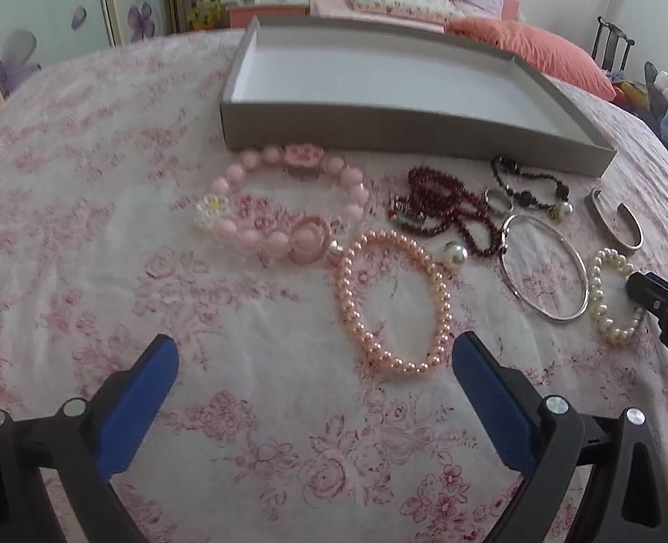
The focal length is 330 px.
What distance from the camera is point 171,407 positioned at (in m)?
0.108

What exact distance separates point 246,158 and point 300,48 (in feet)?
0.654

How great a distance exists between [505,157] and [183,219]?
0.214 m

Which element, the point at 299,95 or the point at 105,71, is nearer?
the point at 299,95

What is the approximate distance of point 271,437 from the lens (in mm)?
108

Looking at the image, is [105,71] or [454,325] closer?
[454,325]

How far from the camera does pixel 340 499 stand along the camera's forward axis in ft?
0.322

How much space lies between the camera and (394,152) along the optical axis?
200mm

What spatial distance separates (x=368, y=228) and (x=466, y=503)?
0.446 ft

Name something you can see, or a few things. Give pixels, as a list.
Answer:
- large pink bead bracelet (275, 244)
- pink pearl bracelet (348, 304)

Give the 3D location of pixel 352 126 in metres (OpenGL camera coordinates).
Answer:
(0.011, 0.083, -0.178)

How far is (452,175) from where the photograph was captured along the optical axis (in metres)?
0.194

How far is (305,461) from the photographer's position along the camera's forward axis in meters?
0.105

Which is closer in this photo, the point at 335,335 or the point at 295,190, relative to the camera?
the point at 335,335

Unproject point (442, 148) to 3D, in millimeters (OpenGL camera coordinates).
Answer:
(72, 79, -196)

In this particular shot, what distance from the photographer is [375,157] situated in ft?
0.640

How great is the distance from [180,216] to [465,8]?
219.2 centimetres

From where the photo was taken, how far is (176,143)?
0.613 feet
